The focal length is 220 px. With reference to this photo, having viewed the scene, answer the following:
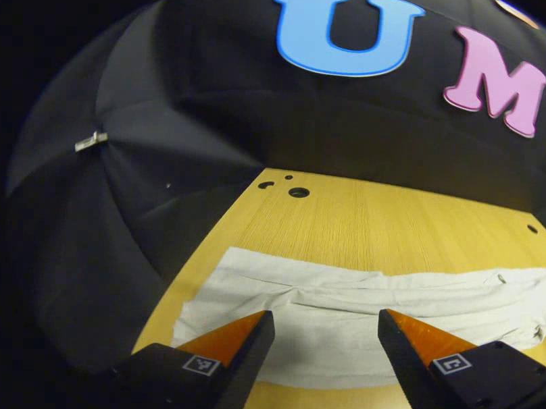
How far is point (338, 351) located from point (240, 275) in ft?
0.61

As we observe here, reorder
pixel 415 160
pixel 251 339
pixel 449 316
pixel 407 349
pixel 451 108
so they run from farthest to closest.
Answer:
1. pixel 415 160
2. pixel 451 108
3. pixel 449 316
4. pixel 251 339
5. pixel 407 349

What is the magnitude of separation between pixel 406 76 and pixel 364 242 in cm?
43.0

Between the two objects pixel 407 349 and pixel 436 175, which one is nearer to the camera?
pixel 407 349

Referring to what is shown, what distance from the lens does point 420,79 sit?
0.32 m

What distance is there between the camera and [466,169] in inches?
17.23

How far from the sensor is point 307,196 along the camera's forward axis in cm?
53.2

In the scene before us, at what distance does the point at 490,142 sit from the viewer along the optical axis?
0.34 meters

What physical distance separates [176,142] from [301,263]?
1.723ft

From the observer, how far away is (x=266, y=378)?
0.542ft

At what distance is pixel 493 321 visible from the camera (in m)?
0.15

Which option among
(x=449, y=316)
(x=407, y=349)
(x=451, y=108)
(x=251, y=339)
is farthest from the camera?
(x=451, y=108)

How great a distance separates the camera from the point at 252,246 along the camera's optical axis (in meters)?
0.38

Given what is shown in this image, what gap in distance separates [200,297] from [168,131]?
52.0cm

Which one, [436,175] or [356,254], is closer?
[356,254]

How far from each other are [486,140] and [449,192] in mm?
233

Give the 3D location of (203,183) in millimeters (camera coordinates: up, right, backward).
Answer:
(77, -222, -660)

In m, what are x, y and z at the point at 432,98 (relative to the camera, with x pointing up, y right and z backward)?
(0.301, 0.348, -0.347)

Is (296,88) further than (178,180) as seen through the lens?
No

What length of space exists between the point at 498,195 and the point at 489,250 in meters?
0.32

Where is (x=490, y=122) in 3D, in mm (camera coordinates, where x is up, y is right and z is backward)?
(272, 536, -307)

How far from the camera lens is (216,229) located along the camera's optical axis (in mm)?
422

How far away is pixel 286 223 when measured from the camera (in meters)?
0.43
